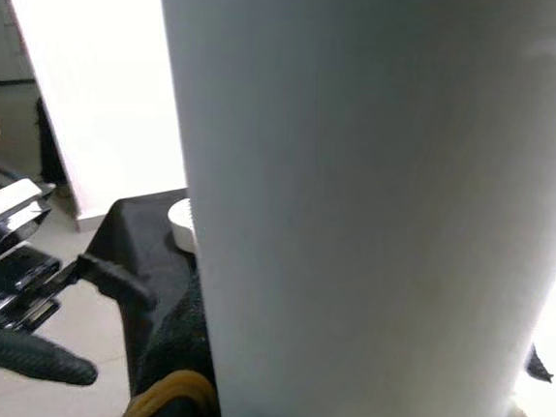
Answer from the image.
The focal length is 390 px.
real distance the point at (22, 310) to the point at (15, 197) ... 79 millimeters
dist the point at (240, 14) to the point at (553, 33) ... 32 millimeters
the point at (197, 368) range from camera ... 66 millimeters
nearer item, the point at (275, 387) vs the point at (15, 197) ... The point at (275, 387)
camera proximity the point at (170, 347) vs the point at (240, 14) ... The point at (240, 14)
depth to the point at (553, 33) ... 39 millimeters
